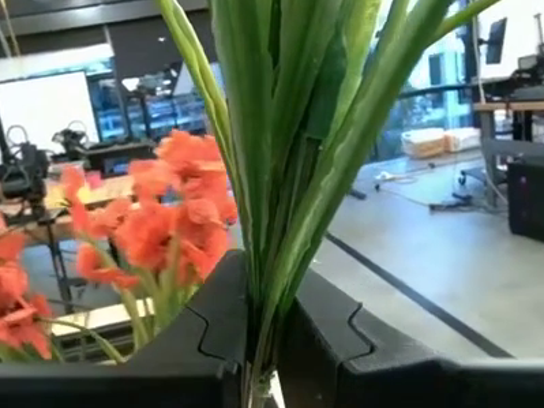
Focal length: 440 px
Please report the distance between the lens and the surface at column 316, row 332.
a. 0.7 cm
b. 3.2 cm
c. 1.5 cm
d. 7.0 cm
d.

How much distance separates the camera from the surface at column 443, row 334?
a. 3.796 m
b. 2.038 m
b.

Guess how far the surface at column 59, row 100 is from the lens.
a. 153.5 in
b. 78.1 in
a.

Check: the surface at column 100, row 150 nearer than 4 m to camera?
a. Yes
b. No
a.

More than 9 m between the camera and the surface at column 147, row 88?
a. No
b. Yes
a.

